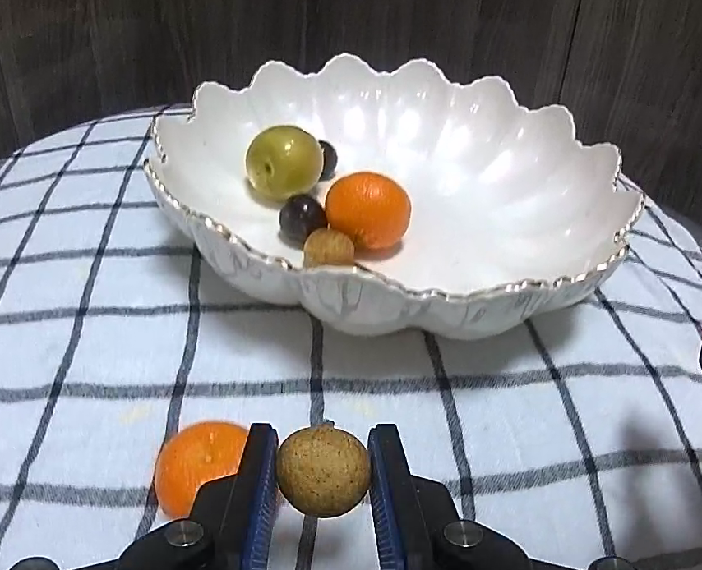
Question: What's the camera's distance to the surface at (100, 29)? No need to be exact. Reply in plain English.
Answer: The surface at (100, 29) appears at a camera distance of 45 centimeters.

Question: Roughly how far is the surface at (100, 29) from the surface at (594, 546) in the actual scene? No need to be exact. Reply in plain English.
Answer: A straight line from the surface at (100, 29) to the surface at (594, 546) would be 60 centimeters long.

Question: Is the distance from the camera to the surface at (391, 535) smaller than the distance from the camera to the surface at (469, 377)? Answer yes or no.
Answer: Yes

Question: Range to the surface at (688, 426)? No need to be exact. Reply in plain English.
Answer: The surface at (688, 426) appears at a camera distance of 21 centimeters.

Question: What's the spatial distance between the surface at (76, 204) and the surface at (469, 377)? No need to be exact. Reply in plain English.
Answer: The segment joining the surface at (76, 204) and the surface at (469, 377) has a length of 28 centimeters.

Question: Which of the surface at (76, 204) and the surface at (594, 546) is at the front, depth-wise? Reply in plain English.
Answer: Comparing how far the surface at (76, 204) and the surface at (594, 546) are from the camera, the nearer is the surface at (594, 546).

Question: What distance is the surface at (200, 544) from the camera at? No need to be exact. Reply in plain English.
Answer: From where the picture was taken, the surface at (200, 544) is about 7 centimeters away.

